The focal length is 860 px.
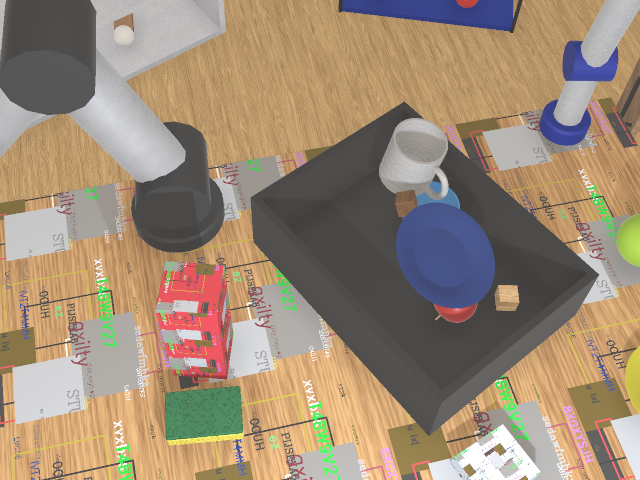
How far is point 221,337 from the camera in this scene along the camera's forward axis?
1.11 meters

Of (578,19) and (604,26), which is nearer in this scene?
(604,26)

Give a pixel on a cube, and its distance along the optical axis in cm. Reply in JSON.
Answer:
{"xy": [506, 298], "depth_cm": 125.7}

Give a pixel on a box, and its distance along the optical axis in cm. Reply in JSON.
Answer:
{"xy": [195, 319], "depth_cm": 105.9}

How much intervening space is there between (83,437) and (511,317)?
63.3cm

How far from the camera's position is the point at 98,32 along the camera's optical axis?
2.46m

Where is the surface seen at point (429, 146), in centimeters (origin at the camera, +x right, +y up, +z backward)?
(16.4, 14.0, -128.5)

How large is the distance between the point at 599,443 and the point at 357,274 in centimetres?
41.8

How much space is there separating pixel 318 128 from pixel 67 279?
1.15 meters

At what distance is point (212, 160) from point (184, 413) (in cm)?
118.3

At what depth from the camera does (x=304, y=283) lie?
1.25 m

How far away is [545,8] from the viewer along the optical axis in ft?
8.51

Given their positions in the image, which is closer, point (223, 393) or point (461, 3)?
point (223, 393)

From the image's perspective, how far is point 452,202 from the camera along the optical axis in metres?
1.30

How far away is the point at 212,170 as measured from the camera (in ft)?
4.62

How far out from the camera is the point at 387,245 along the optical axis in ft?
4.38

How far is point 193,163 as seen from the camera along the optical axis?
1231mm

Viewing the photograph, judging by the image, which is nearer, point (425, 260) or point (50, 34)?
point (50, 34)

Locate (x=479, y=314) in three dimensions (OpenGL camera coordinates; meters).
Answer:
(0.237, -0.111, -1.274)
